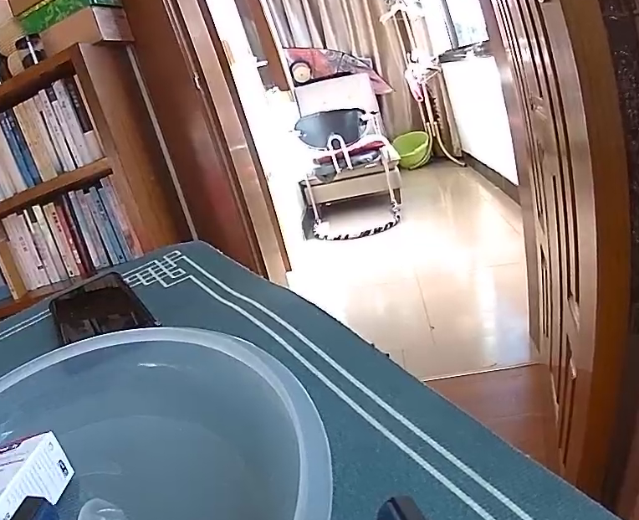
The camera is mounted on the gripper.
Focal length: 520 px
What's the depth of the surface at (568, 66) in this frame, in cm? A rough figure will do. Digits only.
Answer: 45
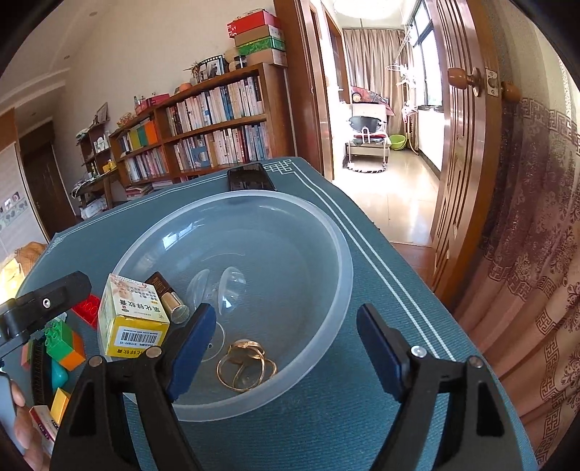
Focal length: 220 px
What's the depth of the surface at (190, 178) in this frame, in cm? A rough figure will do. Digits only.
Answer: 135
